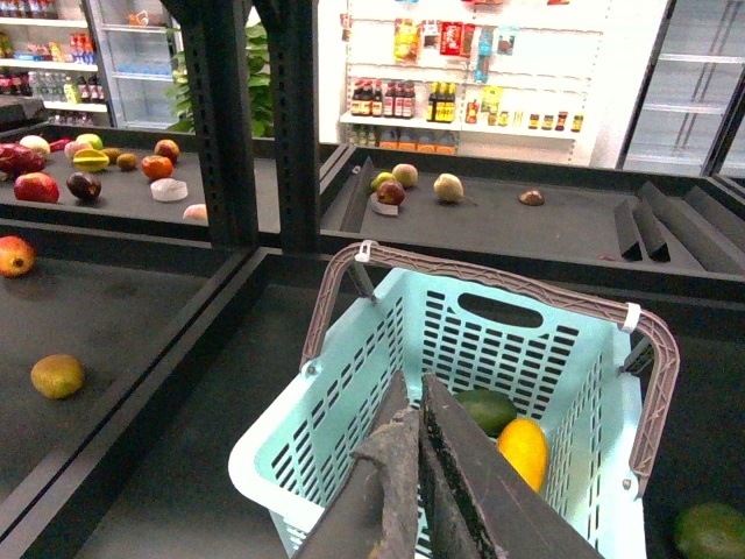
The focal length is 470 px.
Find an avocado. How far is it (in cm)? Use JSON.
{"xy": [488, 408], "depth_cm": 59.3}
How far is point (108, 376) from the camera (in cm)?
69.6
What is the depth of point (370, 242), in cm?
41.5
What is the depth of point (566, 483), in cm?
47.0
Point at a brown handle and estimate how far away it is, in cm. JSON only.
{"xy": [489, 278], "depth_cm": 37.0}
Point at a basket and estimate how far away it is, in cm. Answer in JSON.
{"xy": [350, 386], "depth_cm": 50.4}
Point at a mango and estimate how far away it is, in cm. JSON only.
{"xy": [523, 450], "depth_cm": 52.9}
